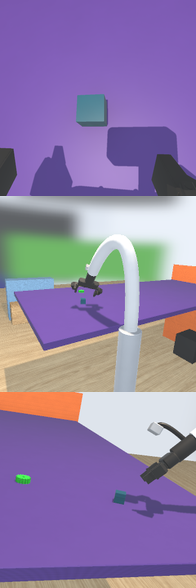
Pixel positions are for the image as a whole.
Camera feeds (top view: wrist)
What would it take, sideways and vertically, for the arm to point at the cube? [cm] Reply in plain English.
0.5 centimeters right and 0.9 centimeters up in the tool frame.
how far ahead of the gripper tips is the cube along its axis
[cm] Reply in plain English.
The cube is 7.0 centimeters ahead.
